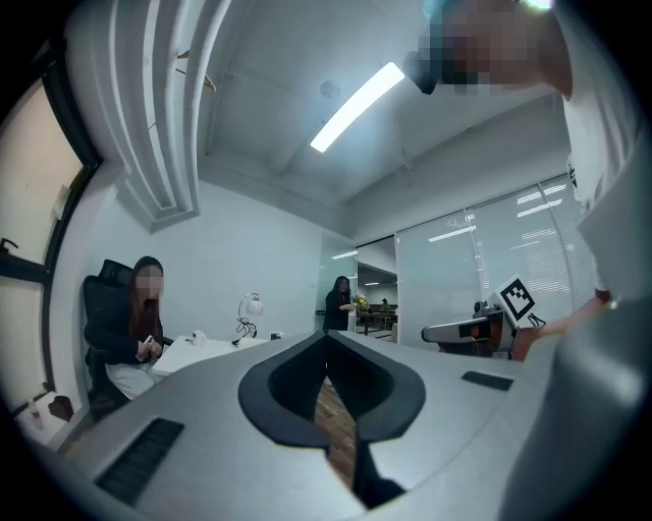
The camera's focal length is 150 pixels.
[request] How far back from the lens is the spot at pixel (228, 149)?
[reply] 2.00 metres
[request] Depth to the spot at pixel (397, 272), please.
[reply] 2.26 metres
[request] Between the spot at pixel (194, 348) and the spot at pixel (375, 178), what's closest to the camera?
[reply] the spot at pixel (194, 348)
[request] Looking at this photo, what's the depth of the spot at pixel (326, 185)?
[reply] 3.04 metres
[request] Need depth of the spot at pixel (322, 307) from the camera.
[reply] 2.39 metres
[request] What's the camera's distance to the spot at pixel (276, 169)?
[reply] 2.41 metres
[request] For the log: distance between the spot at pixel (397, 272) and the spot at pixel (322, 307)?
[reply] 1.31 metres
